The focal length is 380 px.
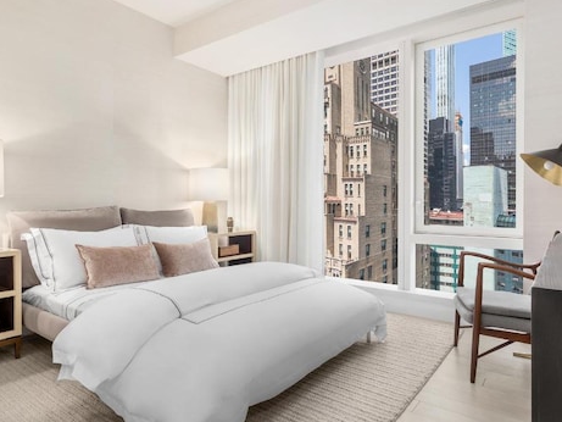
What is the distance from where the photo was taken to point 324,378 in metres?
2.25

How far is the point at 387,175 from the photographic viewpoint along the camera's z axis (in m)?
3.93

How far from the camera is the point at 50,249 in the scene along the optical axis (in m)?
2.71

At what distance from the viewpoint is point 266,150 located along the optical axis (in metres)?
4.41

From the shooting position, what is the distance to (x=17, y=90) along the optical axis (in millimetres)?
3063

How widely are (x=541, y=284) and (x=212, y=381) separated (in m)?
1.18

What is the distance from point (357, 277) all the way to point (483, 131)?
6.26ft

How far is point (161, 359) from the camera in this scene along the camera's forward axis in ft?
5.23

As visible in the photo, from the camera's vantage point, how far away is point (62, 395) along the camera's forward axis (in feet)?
6.89

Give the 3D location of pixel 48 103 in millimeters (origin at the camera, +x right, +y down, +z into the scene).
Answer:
(-1921, -891, 3231)

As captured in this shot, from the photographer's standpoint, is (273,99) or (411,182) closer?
(411,182)

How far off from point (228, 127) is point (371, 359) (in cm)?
326

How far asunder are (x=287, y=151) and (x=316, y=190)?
0.56 metres

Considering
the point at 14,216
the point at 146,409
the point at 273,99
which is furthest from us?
the point at 273,99

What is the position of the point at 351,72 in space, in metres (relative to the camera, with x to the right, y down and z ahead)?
(0.77, -1.50, 4.18)

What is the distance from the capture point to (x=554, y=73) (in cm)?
274

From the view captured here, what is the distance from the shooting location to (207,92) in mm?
4555

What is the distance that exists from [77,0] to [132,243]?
217 centimetres

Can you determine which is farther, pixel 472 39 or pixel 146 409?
pixel 472 39

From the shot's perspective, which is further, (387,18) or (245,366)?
(387,18)

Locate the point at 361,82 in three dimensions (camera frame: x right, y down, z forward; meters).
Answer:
(0.87, -1.38, 4.13)

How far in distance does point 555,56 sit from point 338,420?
113 inches

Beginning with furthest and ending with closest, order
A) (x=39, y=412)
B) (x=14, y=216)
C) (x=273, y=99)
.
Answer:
(x=273, y=99) → (x=14, y=216) → (x=39, y=412)
